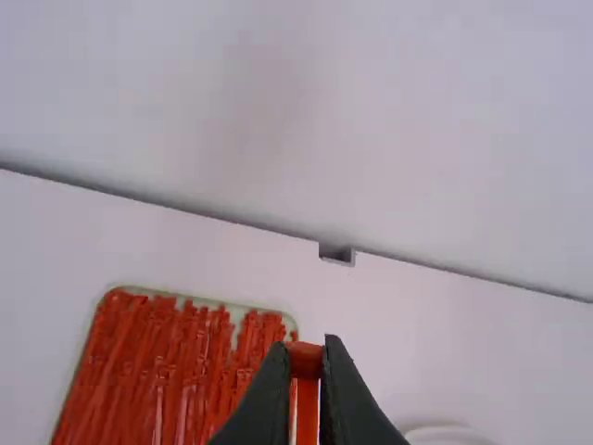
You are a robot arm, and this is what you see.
Question: How much more depth does the surface at (445, 389) have than the surface at (485, 158) (mm)? A rough figure will do.
Answer: approx. 118 mm

Question: How long would a straight line from the surface at (485, 158) to the surface at (460, 144) be (mm)? A rough figure will do.
Answer: approx. 43 mm

Question: Under 1000 mm from the camera, the surface at (242, 272)? (yes/no)
Answer: yes

Question: the surface at (393, 246) further from lens than the surface at (535, 164)
(yes/no)
Answer: yes

Question: How far away does the surface at (326, 184) sit from the point where this was shot (mm)? A rough figure will do.
Answer: approx. 506 mm

